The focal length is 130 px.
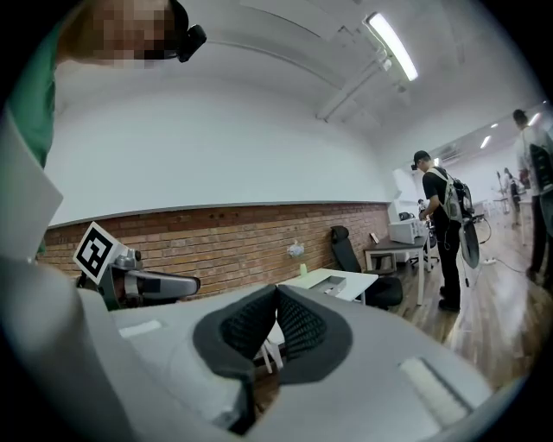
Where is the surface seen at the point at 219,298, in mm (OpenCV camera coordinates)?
(-40, 53, 76)

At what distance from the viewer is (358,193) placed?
64.62 inches

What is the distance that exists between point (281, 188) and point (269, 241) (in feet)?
1.520

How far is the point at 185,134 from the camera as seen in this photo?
2.671ft

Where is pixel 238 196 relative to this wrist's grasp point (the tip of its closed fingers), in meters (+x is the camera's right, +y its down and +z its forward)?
(-0.276, -0.230, 0.815)

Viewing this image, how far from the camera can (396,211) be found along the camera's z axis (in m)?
2.270

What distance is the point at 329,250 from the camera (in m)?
1.379

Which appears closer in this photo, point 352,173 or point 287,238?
point 287,238

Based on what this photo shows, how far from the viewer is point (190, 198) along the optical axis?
2.540 ft

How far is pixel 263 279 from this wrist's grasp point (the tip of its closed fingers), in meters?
1.008

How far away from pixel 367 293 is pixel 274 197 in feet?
4.141

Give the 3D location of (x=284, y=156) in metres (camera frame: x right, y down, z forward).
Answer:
(0.068, -0.621, 1.187)

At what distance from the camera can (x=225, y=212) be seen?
3.245ft

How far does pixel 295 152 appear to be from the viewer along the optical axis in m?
1.261

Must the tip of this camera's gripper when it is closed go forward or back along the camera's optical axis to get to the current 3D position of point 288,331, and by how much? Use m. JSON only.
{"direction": "back", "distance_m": 0.025}

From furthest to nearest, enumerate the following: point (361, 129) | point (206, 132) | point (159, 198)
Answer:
point (361, 129), point (206, 132), point (159, 198)

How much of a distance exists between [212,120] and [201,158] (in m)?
0.448

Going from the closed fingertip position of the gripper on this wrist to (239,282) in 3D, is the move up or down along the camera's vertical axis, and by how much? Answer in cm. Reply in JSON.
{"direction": "down", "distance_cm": 42.8}

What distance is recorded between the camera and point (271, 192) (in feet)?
3.436

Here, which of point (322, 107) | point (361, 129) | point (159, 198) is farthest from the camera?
point (361, 129)

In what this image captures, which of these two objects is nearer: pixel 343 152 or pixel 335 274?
pixel 335 274

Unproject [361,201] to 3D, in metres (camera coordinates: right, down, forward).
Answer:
(1.196, -0.271, 1.659)

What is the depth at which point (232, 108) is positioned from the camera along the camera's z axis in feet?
3.450

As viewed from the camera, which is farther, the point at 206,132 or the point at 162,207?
the point at 206,132

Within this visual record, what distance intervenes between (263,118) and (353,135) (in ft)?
6.677

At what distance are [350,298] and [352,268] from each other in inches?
30.27

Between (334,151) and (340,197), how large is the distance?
726 millimetres
